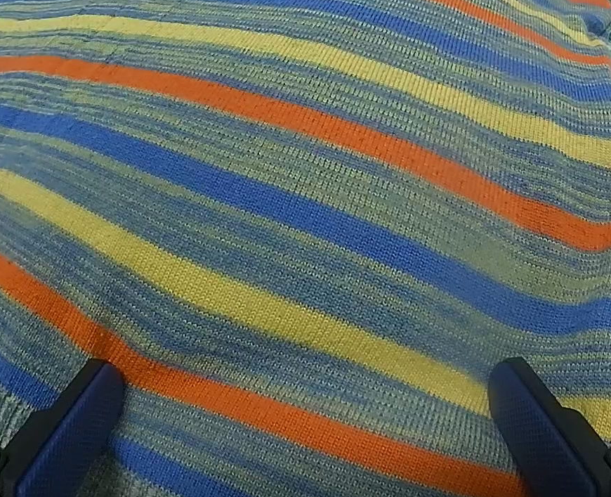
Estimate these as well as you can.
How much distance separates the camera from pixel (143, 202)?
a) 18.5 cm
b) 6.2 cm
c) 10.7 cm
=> c
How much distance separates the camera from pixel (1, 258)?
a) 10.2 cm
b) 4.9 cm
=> a
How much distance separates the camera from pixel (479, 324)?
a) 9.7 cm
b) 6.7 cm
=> a
